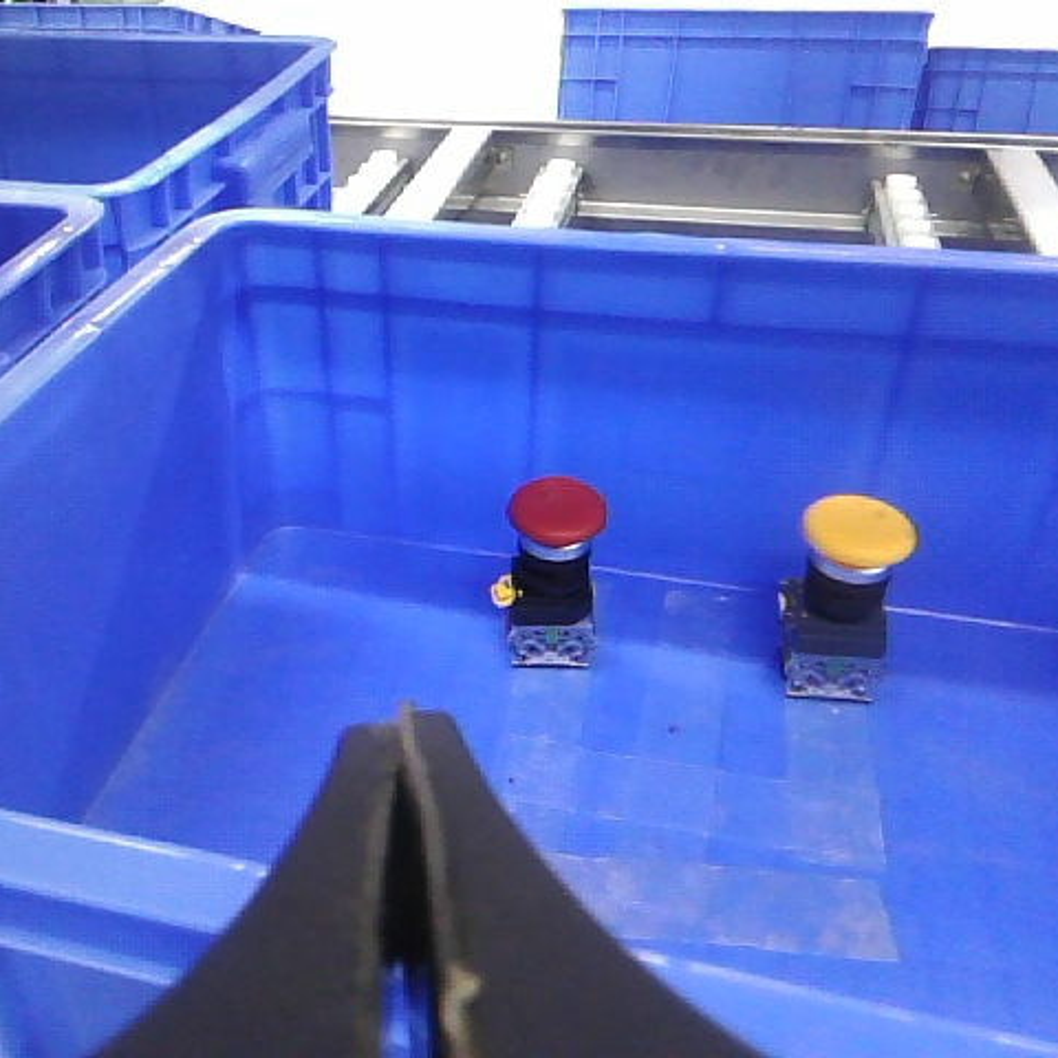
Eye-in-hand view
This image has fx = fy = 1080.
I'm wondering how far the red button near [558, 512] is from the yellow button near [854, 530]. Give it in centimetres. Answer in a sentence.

Measured in 3D, the distance from the yellow button near [854, 530] to the red button near [558, 512] is 10.3 cm.

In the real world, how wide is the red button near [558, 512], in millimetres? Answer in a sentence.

The real width of the red button near [558, 512] is roughly 36 mm.

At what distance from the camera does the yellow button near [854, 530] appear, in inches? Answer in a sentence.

In this image, the depth of the yellow button near [854, 530] is roughly 15.0 in.

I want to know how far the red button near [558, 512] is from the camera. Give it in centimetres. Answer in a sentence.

The red button near [558, 512] has a depth from the camera of 40.2 cm.

